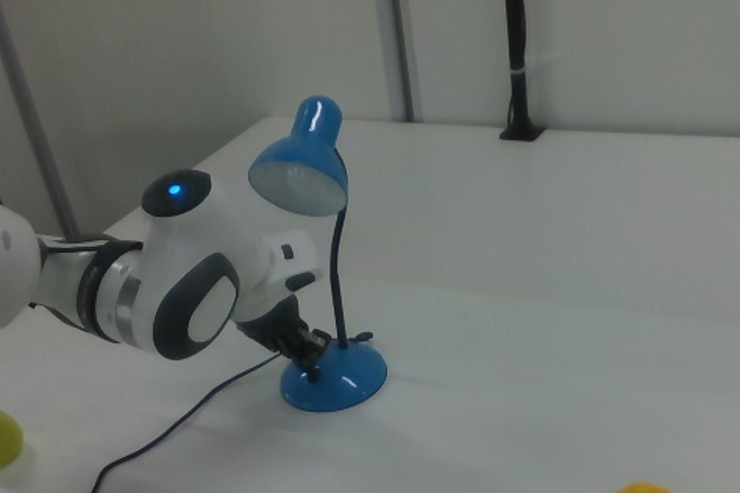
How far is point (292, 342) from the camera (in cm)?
110.9
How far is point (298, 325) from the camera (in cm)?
108.5
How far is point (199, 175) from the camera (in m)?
0.92
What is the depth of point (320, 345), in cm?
109.8
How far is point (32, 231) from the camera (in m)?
0.74
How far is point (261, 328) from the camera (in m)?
1.05
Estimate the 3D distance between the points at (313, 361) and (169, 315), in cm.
27.6
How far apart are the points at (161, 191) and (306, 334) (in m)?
0.26
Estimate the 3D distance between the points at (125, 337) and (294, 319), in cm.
21.5
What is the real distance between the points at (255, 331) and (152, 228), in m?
0.20
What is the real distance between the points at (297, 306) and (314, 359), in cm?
7.8
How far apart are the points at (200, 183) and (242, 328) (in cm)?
20.9
